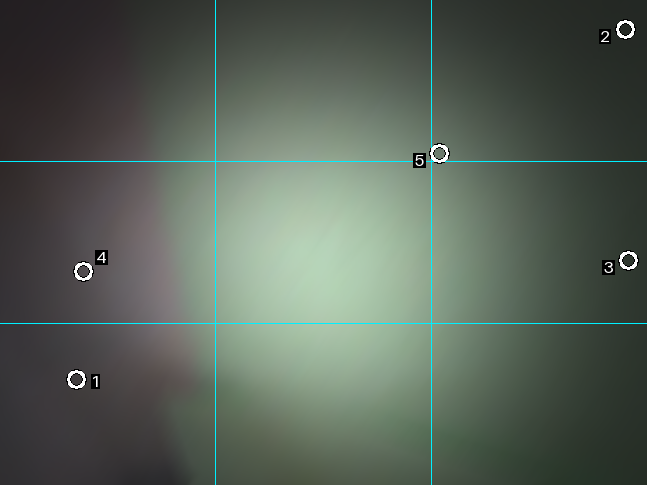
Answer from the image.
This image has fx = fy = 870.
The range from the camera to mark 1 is 21.2 centimeters.
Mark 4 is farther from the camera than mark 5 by 8.7 centimeters.
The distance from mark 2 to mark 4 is 13.9 centimeters.
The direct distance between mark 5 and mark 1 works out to 13.7 centimeters.
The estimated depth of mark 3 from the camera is 9.1 centimeters.
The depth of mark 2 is 8.5 centimeters.
